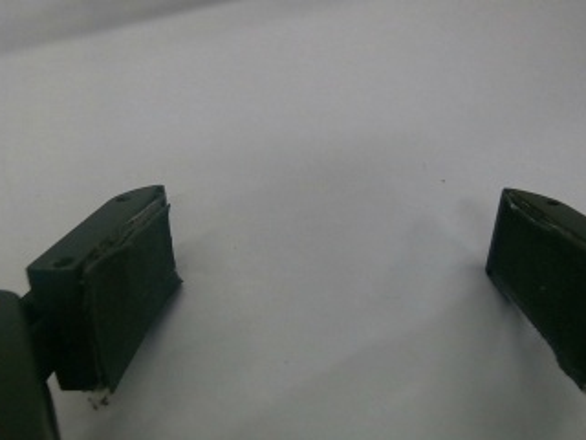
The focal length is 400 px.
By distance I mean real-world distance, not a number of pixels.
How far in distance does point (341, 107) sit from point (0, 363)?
0.392 ft

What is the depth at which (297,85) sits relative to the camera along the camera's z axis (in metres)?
0.146

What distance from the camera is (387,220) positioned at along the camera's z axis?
0.113 m

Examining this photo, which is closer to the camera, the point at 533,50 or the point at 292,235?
the point at 292,235

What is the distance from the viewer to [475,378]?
0.090 metres

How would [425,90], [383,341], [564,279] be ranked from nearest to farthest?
[564,279] < [383,341] < [425,90]

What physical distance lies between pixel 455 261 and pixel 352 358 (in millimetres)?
39

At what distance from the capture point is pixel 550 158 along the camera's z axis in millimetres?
126

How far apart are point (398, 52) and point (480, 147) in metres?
0.056

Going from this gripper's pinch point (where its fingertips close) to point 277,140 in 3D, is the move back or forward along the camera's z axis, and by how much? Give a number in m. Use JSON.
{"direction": "forward", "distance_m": 0.023}

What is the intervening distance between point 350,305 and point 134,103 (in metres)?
0.102

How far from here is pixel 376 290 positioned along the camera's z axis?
0.333 feet

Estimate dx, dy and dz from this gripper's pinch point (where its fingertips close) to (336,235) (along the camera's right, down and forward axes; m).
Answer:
(0.004, 0.009, 0.003)

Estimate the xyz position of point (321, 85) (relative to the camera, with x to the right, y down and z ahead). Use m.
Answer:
(0.011, -0.050, 0.146)

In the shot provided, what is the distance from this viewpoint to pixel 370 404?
8.7cm

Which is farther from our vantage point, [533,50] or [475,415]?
[533,50]

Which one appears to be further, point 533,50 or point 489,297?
point 533,50

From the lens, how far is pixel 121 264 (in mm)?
69

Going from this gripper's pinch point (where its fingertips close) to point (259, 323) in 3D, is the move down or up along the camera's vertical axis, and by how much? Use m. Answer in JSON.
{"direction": "down", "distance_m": 0.030}

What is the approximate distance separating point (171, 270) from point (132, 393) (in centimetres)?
2.9

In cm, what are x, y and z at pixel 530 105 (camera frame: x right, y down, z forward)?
(8.6, -4.2, 14.1)

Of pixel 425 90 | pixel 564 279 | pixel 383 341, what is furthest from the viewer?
pixel 425 90

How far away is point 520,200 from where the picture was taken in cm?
7.9

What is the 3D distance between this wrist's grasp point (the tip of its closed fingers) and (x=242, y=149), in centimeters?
3.7

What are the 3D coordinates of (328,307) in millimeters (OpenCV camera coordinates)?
(9, 22, 99)

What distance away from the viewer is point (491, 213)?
0.376 feet

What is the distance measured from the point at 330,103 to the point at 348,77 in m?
0.016
